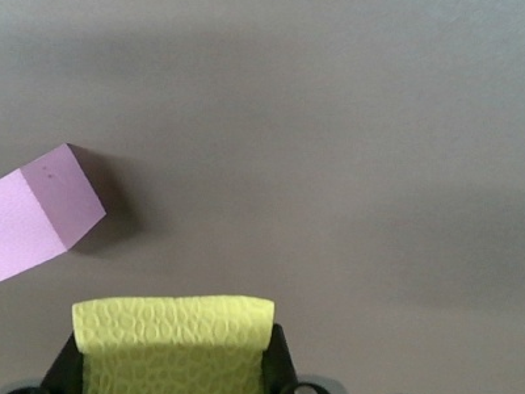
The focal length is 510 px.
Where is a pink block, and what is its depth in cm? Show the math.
Location: (29, 217)
Endpoints: (9, 173), (54, 255)
Span in the image = √((54 - 9)² + (255 - 173)²) = 94 px
Actual span ≈ 5.8 cm
Depth = focal length · actual span / span in the image = 510 · 5.8 / 94 = 31.5 cm
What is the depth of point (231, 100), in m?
0.335
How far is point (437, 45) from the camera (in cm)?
30.0
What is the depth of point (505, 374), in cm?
34.5
